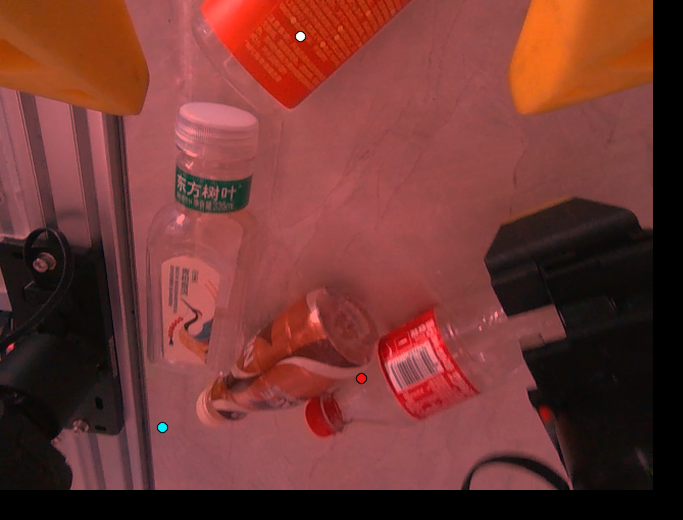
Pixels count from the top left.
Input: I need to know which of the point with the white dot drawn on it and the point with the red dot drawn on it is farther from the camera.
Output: point with the red dot drawn on it
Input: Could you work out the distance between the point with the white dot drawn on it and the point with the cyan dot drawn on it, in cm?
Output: 36.7
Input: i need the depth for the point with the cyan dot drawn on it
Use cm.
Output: 37.5
